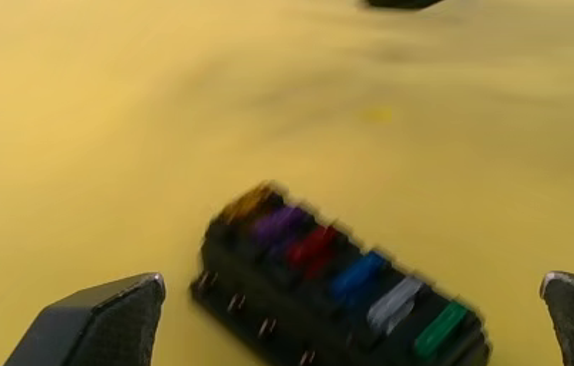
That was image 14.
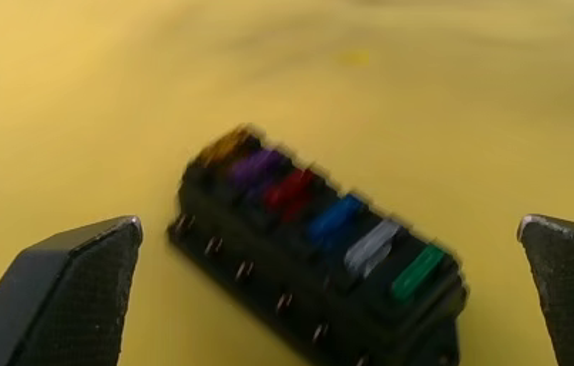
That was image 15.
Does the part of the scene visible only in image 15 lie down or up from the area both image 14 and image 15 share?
Down
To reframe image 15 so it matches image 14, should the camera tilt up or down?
Up
